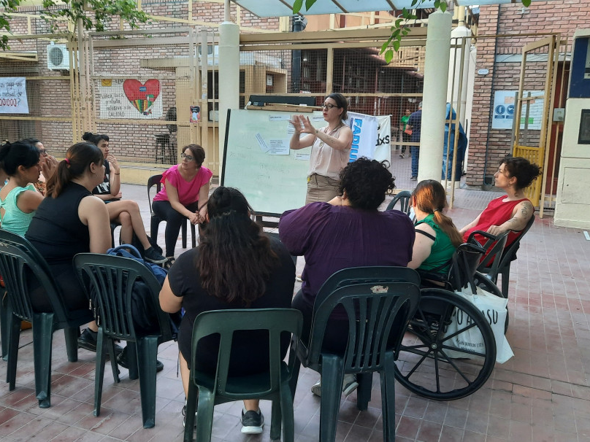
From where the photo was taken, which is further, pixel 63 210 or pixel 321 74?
pixel 321 74

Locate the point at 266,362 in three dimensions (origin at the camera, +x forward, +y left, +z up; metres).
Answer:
(2.38, 0.12, -0.60)

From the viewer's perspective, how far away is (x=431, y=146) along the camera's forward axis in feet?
26.9

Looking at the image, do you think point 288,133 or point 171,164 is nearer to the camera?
point 288,133

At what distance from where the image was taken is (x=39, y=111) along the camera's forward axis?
11.5 metres

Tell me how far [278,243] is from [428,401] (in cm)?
138

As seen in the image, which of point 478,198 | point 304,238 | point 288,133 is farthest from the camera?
point 478,198

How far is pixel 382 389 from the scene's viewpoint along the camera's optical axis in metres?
2.62

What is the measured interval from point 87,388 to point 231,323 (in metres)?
1.45

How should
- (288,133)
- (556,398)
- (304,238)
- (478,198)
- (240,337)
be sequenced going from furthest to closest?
(478,198) > (288,133) > (556,398) > (304,238) > (240,337)

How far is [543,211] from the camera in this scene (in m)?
8.62

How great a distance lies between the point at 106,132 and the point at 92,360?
8664mm

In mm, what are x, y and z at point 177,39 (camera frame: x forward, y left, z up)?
(9591, 2011, 3113)

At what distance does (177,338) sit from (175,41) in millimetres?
7788

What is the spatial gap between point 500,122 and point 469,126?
3.78 feet

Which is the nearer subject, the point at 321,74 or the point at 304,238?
the point at 304,238

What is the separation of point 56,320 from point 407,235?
1.86 m

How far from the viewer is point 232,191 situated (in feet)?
7.74

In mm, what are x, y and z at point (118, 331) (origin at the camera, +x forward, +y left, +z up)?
(2741, 868, -545)

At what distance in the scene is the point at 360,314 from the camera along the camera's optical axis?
2445mm

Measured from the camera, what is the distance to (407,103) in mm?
9230

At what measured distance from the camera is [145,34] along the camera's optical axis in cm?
999

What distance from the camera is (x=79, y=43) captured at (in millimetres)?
10246
